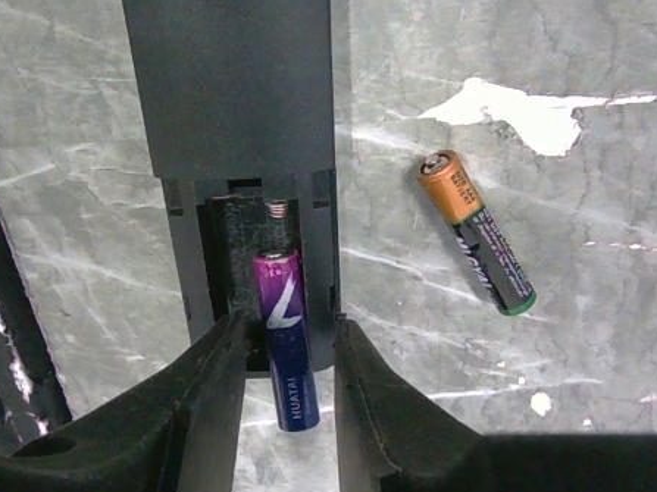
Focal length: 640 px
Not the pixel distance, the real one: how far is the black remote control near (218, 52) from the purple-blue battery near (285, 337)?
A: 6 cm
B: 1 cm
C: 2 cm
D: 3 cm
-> A
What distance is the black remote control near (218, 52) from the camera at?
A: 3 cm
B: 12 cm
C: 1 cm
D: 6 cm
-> B
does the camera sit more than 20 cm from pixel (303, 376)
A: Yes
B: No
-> B
